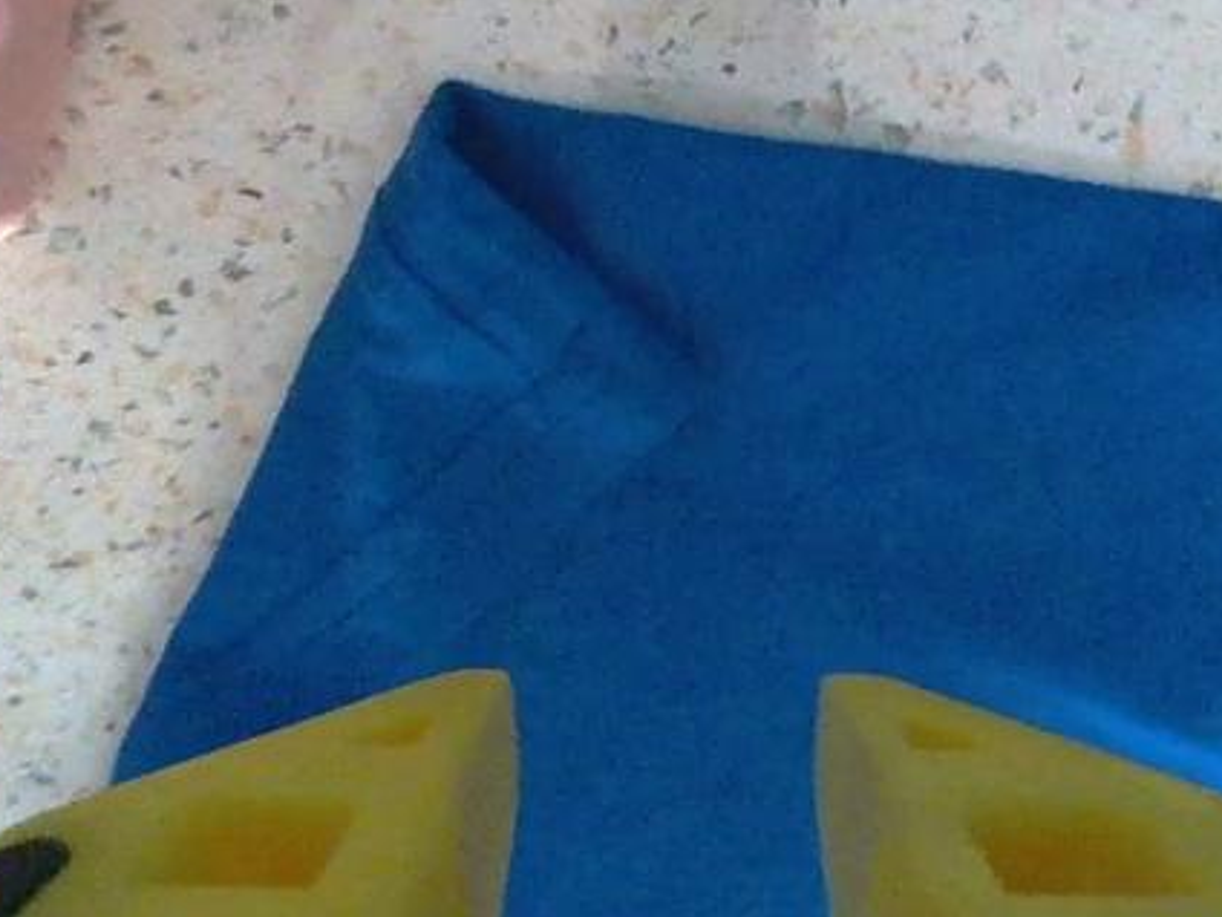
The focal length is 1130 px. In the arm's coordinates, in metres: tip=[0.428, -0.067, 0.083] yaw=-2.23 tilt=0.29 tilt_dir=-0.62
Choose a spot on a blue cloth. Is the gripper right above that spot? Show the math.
Blue cloth: at (678, 422)
Spot straight below the gripper: (672, 471)
Offset right in the picture ≈ 0.001 m
Offset up in the picture ≈ 0.007 m
Picture right, in the arm's axes = (cos(yaw), sin(yaw)) = (cos(-2.23), sin(-2.23)) = (-0.612, -0.790)
Picture up, in the arm's axes = (-sin(yaw), cos(yaw)) = (0.790, -0.612)
Move = offset right × picture right + offset up × picture up = 0.001 × (-0.612, -0.790) + 0.007 × (0.790, -0.612) = (0.005, -0.005) m
Target = tip + move = (0.428, -0.067) + (0.005, -0.005) = (0.433, -0.072) m
Distance to move = √(0.005² + (-0.005)²) = 0.007 m
Lined up (within 0.02 m)? 0.007 < 0.02, so yes
